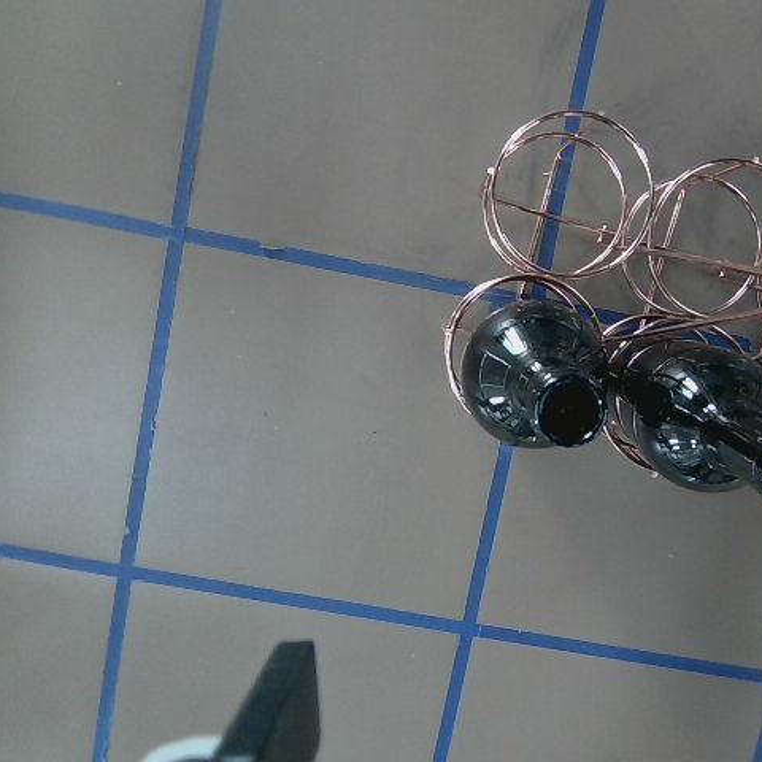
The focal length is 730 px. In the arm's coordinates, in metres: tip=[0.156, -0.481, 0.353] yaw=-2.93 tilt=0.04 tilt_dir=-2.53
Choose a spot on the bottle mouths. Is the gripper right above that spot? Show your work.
Bottle mouths: at (572, 413)
Spot straight below the gripper: (480, 427)
Error right in the picture ≈ 0.023 m
Error up in the picture ≈ 0.040 m
Picture right, in the arm's axes = (cos(yaw), sin(yaw)) = (cos(-2.93), sin(-2.93)) = (-0.978, -0.210)
Picture up, in the arm's axes = (-sin(yaw), cos(yaw)) = (0.210, -0.978)
Move = error right * picture right + error up * picture up = 0.023 * (-0.978, -0.210) + 0.040 * (0.210, -0.978) = (-0.014, -0.044) m
Target = tip + move = (0.156, -0.481) + (-0.014, -0.044) = (0.142, -0.525) m
Length of the move = sqrt((-0.014)^2 + (-0.044)^2) = 0.046 m
Lined up (within 0.02 m)? 0.046 >= 0.02, so no
